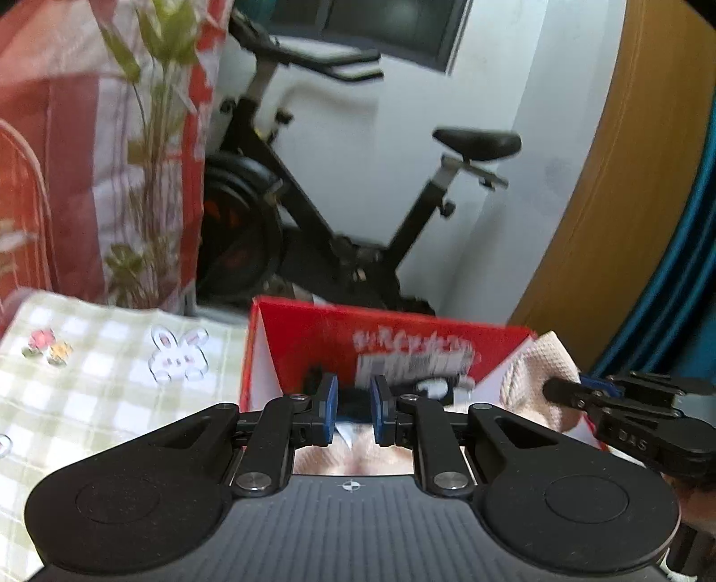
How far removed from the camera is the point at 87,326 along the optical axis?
1.116 feet

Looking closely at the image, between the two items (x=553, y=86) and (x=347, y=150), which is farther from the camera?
(x=347, y=150)

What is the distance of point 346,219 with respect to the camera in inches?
48.89

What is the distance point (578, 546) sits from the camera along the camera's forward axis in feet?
0.112

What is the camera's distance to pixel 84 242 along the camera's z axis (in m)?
0.446

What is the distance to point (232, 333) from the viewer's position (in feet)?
1.380

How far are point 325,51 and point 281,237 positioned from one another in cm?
70.5

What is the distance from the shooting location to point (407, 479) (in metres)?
0.062

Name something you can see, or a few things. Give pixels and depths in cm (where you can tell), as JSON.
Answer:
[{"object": "towel", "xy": [354, 459]}, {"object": "blue curtain", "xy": [671, 291]}, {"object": "red box", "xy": [394, 336], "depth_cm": 31.8}, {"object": "exercise bike", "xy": [313, 215], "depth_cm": 96.0}, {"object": "printed label", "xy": [412, 363], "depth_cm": 34.0}, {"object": "green checked tablecloth", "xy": [112, 372], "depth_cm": 30.3}]

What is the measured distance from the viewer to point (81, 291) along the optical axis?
46.6cm

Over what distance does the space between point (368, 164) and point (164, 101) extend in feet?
2.491

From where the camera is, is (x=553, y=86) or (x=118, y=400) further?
(x=553, y=86)

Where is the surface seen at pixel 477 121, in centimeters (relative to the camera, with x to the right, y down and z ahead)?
(44.3, -64.6, 100.3)

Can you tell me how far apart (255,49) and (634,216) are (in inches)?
35.72

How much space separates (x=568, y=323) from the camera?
68.2 cm

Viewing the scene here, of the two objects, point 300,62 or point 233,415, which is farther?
point 300,62

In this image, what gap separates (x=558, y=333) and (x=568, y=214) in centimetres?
28.8

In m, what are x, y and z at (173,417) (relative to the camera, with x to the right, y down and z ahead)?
(-0.183, 0.116, 0.291)
